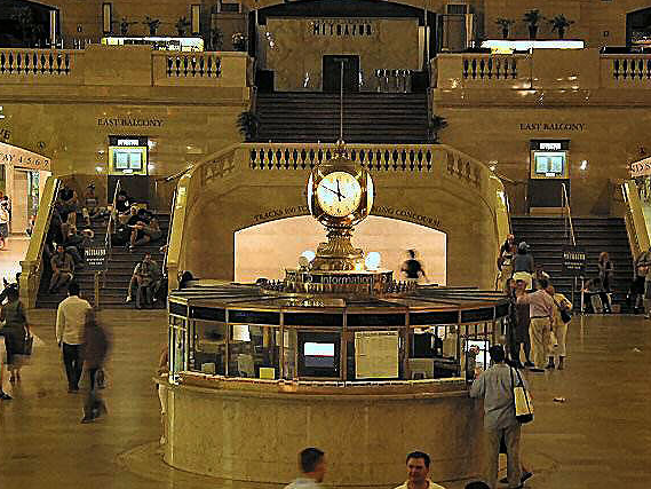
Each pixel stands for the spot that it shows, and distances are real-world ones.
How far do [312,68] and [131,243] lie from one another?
1332cm

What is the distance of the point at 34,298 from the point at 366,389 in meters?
16.0

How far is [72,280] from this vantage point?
1093 inches

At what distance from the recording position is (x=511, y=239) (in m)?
25.4

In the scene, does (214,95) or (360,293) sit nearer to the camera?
(360,293)

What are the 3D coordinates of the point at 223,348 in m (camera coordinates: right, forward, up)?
(-0.84, 12.66, -0.85)

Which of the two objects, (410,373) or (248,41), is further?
(248,41)

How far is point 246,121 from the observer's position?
108ft

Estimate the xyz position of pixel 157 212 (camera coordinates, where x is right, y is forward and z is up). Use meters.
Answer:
(-3.49, 32.08, 0.67)

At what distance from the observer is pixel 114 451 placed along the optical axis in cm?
1391

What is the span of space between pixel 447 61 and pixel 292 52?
28.4ft

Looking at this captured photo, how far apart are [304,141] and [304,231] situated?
8.23 ft

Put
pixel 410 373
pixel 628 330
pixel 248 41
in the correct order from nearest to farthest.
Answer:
1. pixel 410 373
2. pixel 628 330
3. pixel 248 41

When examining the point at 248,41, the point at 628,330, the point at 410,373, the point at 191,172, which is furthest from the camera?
the point at 248,41

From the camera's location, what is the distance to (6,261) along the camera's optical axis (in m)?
34.9

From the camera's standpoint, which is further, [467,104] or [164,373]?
[467,104]

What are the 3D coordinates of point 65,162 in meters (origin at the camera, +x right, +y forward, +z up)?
(-5.62, 33.44, 1.78)

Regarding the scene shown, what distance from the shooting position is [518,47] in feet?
123

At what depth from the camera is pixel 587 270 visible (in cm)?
2837

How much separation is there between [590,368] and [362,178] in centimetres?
735

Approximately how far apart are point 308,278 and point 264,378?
48.8 inches

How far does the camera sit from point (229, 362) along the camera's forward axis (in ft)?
41.5

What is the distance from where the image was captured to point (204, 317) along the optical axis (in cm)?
1267
